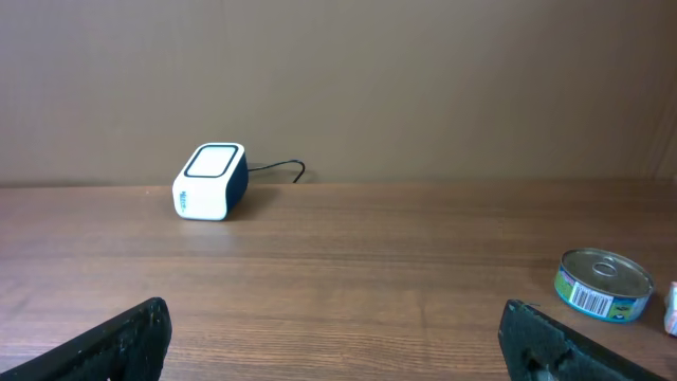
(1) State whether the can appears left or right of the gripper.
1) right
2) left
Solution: 1
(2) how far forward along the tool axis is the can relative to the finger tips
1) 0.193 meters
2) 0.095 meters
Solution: 1
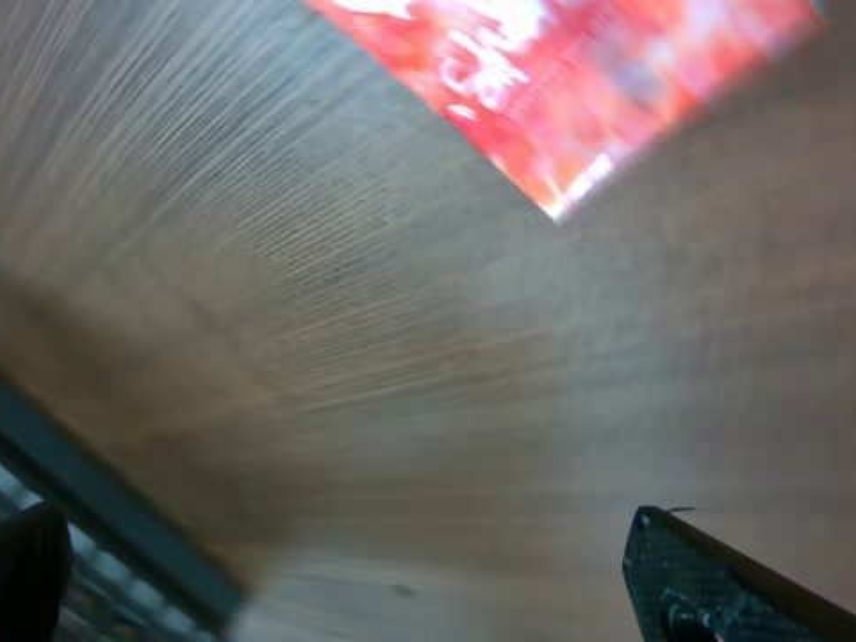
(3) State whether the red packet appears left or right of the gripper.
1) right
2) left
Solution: 1
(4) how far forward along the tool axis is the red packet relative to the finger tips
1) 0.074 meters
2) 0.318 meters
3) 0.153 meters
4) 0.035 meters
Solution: 4
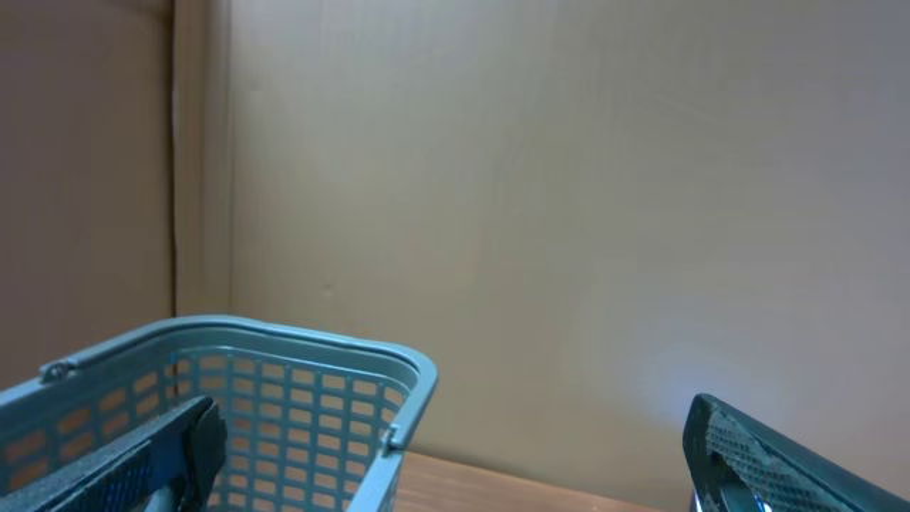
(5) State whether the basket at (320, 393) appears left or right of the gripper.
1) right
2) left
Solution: 2
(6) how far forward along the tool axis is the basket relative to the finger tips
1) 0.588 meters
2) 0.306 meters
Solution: 2
